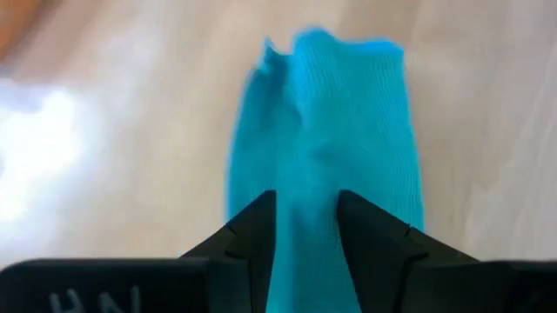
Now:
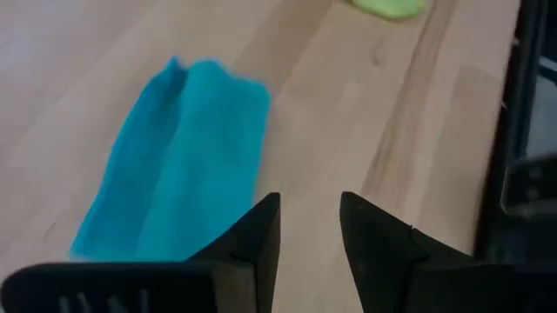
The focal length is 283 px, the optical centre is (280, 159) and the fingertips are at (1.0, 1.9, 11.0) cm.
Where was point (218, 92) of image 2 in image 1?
[333, 67]
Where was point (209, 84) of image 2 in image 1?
[319, 61]
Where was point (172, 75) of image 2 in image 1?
[272, 63]
